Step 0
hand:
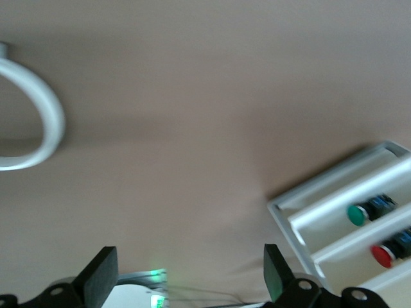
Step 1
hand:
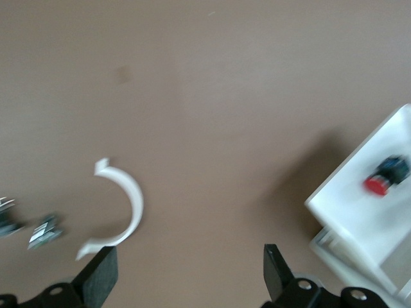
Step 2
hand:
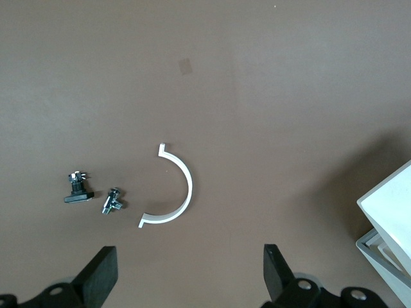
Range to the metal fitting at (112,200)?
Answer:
About 544 mm from the camera.
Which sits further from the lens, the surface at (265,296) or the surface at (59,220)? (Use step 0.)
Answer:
The surface at (265,296) sits farther back.
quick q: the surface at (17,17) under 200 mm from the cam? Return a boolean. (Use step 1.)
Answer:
False
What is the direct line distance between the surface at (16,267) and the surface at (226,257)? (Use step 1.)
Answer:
The distance is about 422 mm.
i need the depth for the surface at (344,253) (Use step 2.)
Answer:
The camera is 600 mm from the surface at (344,253).
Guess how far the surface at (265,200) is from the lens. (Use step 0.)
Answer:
Roughly 537 mm from the viewpoint.
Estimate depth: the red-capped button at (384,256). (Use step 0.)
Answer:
It's 406 mm away.
